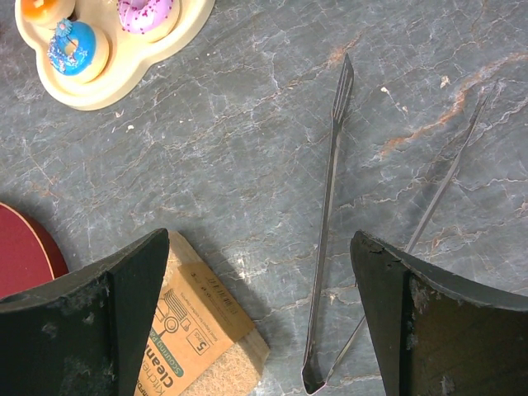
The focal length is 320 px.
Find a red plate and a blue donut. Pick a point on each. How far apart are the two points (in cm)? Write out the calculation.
Red plate: pixel (31, 260), depth ≈ 37.3 cm
Blue donut: pixel (70, 32), depth ≈ 35.5 cm
Offset across the image ≈ 26.2 cm
Depth offset = 37.3 - 35.5 = 1.8 cm
Straight-line distance = √(offset across the image² + depth offset²) = √(26.2² + 1.8²) = 26.3 cm
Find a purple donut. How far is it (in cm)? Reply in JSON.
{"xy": [140, 16], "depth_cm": 33.2}
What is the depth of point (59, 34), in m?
0.36
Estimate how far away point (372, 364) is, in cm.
25.9
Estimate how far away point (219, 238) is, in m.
0.31
